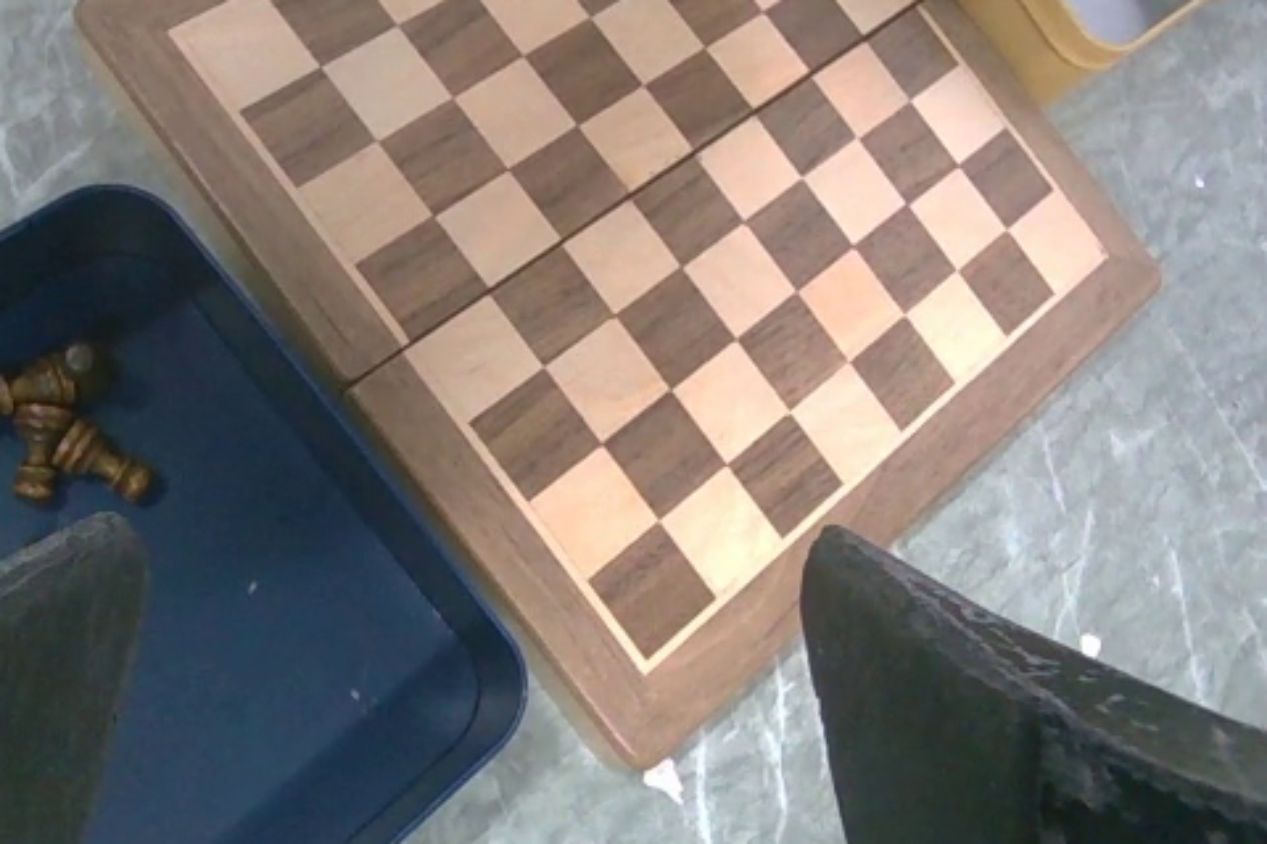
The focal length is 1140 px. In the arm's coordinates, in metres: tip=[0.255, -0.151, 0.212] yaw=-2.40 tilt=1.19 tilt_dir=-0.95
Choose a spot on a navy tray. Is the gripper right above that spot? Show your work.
Navy tray: pixel (325, 687)
Where the gripper would land: (297, 650)
Offset right in the picture ~ 0.010 m
Offset up in the picture ~ -0.010 m
Picture right, in the arm's axes = (cos(yaw), sin(yaw)) = (cos(-2.40), sin(-2.40)) = (-0.737, -0.675)
Picture up, in the arm's axes = (-sin(yaw), cos(yaw)) = (0.675, -0.737)
Move = offset right * picture right + offset up * picture up = 0.010 * (-0.737, -0.675) + (-0.010) * (0.675, -0.737) = (-0.014, 0.001) m
New position = tip + move = (0.255, -0.151) + (-0.014, 0.001) = (0.241, -0.150) m
Distance to move = sqrt((-0.014)**2 + 0.001**2) = 0.014 m
Lined up (within 0.02 m)? 0.014 < 0.02, so yes
